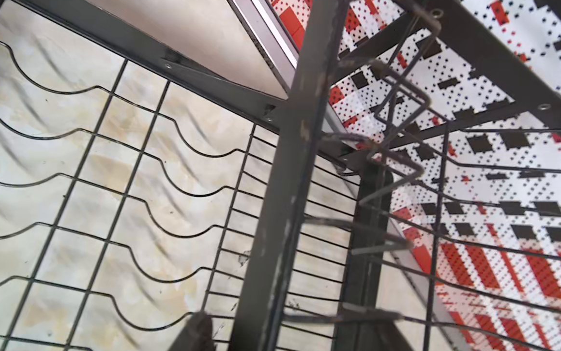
**Question:** Work out which of the spot at (52, 158) and the spot at (290, 136) is closer to the camera.
**Answer:** spot at (290, 136)

**Question:** Work out which of the spot at (533, 263) and the spot at (53, 173) is closer to the camera.
**Answer:** spot at (53, 173)

**Question:** Work out which of the spot at (128, 205) and the spot at (292, 23) is closer to the camera.
**Answer:** spot at (128, 205)

**Question:** How far is the spot at (10, 116) from me, looking through this camera (mm)? Digits only.
**Answer:** 254

**Question:** Q: distance between the spot at (128, 205) and the spot at (10, 116) (mm)? Digits only.
**Answer:** 107

